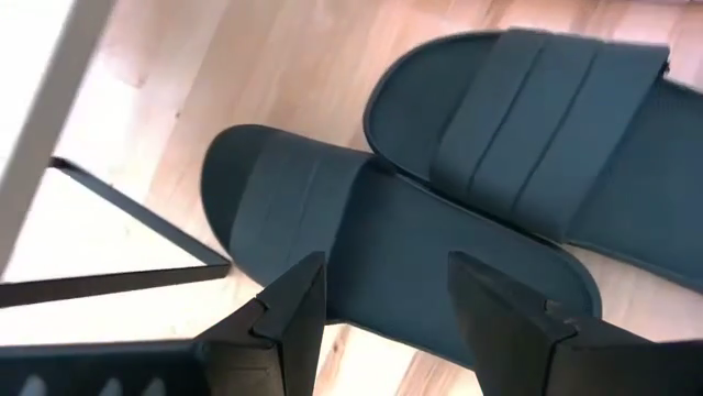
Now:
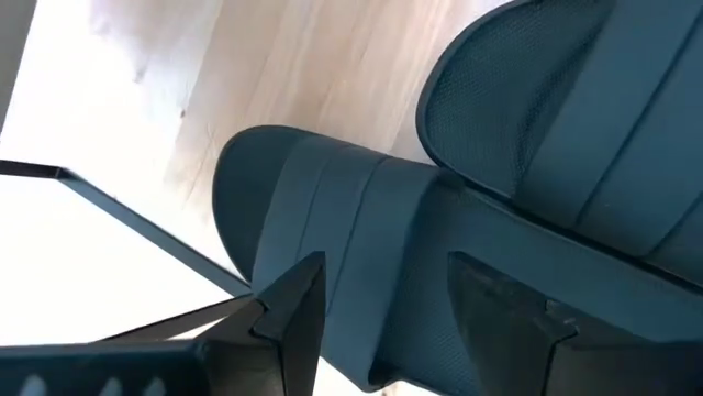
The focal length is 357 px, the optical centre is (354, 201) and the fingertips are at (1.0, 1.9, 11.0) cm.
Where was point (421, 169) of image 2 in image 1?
[358, 156]
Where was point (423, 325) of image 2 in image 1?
[360, 278]
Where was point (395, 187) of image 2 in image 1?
[337, 170]
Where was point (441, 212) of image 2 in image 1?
[377, 192]
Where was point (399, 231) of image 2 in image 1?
[339, 205]
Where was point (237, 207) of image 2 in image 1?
[219, 191]
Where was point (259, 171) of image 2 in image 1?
[239, 160]
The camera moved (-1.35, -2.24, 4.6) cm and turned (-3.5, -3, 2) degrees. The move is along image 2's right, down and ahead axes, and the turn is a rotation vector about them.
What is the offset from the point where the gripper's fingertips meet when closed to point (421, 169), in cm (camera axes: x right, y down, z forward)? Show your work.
Match in image 1: (358, 156)
Lens distortion: small
Corrected for the turn = (358, 156) rotated by (3.5, 3, -2) degrees = (375, 133)
Parallax in x = 375 − 421 = -46 px
Pixels from centre = 375 − 354 = 21 px
Depth = (focal length × move right − pixels from centre × move ahead) ÷ parallax = (357 × (-1.35) − 21 × 4.6) ÷ (-46) = (-481.95 − 96.6) ÷ (-46) = -578.55 ÷ (-46) = 12.6 cm
Right of the camera = (x − centre x) × depth ÷ focal length = (421 − 354) × 12.6 ÷ 357 = 2.4 cm
Down from the camera = (y − centre y) × depth ÷ focal length = (169 − 201) × 12.6 ÷ 357 = -1.1 cm
From the fingertips = (right, down, depth) − fingertips = (2.4, -1.1, 12.6) − (1.0, 1.9, 11.0) = (1.4, -3.0, 1.6) cm
Between the fingers? no
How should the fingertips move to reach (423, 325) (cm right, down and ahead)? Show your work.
Match in image 1: (360, 278)
Lens distortion: small
Corrected for the turn = (360, 278) rotated by (3.5, 3, -2) degrees = (381, 255)
Parallax in y = 255 − 325 = -70 px
Pixels from centre = 255 − 201 = 54 px
Depth = (focal length × move down − pixels from centre × move ahead) ÷ parallax = (357 × (-2.24) − 54 × 4.6) ÷ (-70) = (-799.68 − 248.4) ÷ (-70) = -1048.08 ÷ (-70) = 15.0 cm
Right of the camera = (x − centre x) × depth ÷ focal length = (423 − 354) × 15.0 ÷ 357 = 2.9 cm
Down from the camera = (y − centre y) × depth ÷ focal length = (325 − 201) × 15.0 ÷ 357 = 5.2 cm
From the fingertips = (right, down, depth) − fingertips = (2.9, 5.2, 15.0) − (1.0, 1.9, 11.0) = (1.9, 3.3, 4.0) cm
Between the fingers? no
